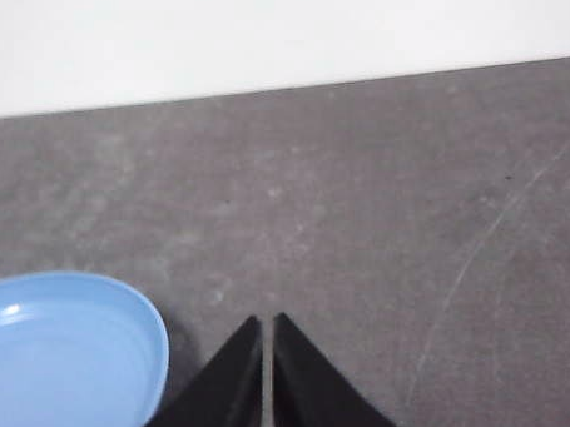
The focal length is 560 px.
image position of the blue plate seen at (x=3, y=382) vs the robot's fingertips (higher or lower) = lower
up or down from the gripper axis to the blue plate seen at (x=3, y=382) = down
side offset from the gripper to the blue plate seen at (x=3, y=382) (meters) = left by 0.144
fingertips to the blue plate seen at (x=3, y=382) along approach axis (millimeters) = 150
